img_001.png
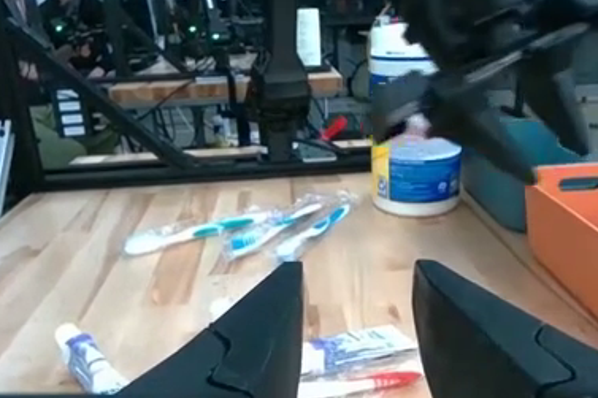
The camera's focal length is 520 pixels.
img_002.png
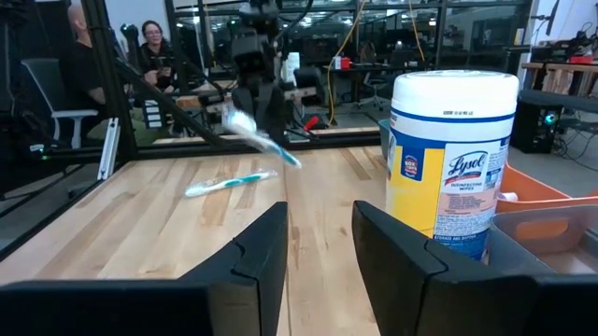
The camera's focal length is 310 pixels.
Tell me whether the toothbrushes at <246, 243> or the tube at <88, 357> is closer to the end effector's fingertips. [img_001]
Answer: tube
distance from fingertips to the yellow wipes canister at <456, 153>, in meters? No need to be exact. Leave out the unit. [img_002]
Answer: 0.13
